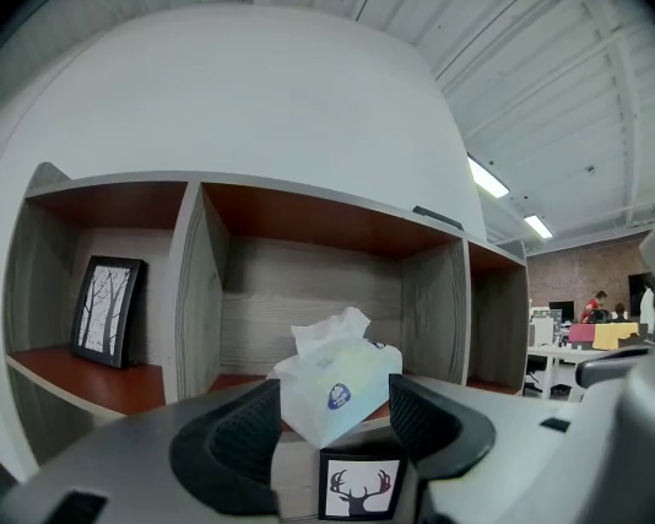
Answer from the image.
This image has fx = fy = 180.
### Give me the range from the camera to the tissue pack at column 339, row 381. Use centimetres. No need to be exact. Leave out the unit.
13

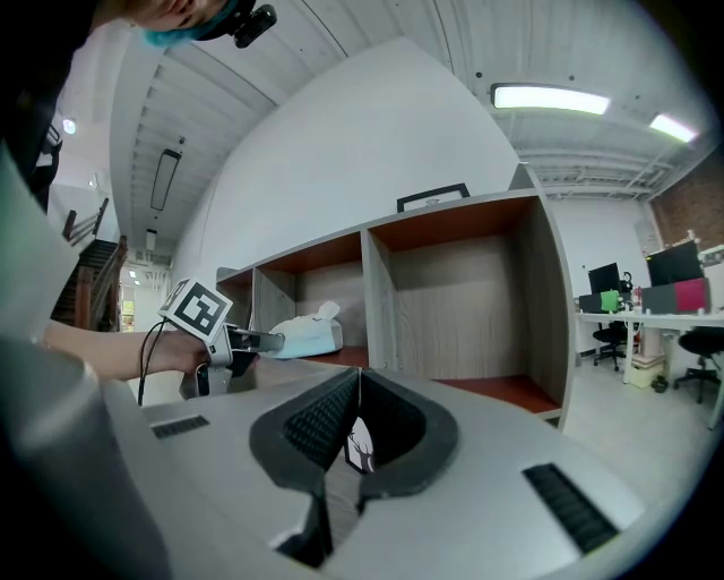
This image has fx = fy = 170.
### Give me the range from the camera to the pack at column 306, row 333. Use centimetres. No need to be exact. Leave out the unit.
29

